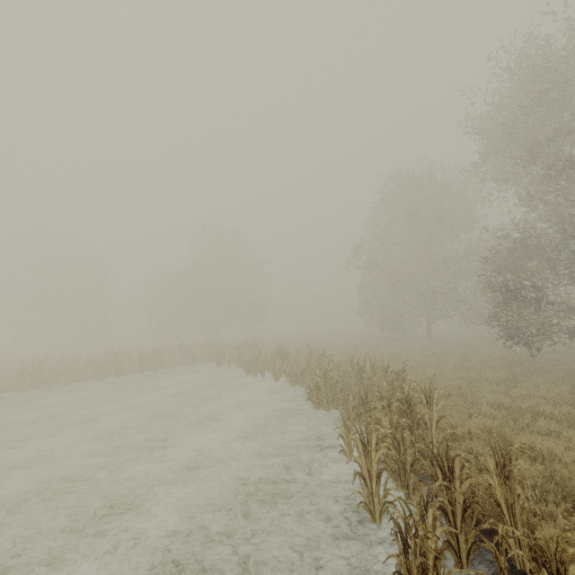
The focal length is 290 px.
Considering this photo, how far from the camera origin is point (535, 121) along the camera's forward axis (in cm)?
1394

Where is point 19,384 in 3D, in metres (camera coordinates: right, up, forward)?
(-15.55, -5.65, 16.67)

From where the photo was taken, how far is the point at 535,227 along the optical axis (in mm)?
14508

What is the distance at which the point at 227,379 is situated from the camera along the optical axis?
19.0 m

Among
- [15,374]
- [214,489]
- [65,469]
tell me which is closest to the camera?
[214,489]

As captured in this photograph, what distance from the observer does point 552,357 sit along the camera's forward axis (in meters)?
16.4

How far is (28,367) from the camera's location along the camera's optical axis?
17.0 metres

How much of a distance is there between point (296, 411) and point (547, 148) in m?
15.3

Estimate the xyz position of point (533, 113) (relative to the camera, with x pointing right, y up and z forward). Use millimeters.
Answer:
(10717, 7582, 12539)

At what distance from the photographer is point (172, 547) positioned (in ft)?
17.6

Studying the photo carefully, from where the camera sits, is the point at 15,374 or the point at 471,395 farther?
the point at 15,374

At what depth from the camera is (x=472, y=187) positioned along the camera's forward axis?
30.2m

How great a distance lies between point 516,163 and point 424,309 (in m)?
19.8

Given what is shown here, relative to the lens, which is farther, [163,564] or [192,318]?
[192,318]

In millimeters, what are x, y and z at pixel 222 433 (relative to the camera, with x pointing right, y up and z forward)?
(-2398, -5376, 10586)

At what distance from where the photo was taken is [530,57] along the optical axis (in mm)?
13844

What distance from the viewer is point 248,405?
529 inches

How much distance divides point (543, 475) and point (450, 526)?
119 inches

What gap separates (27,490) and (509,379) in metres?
17.6

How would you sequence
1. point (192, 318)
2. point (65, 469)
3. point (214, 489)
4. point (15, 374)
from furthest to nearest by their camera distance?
point (192, 318) > point (15, 374) > point (65, 469) > point (214, 489)

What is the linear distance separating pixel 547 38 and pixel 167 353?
1157 inches

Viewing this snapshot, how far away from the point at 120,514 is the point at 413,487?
21.0ft
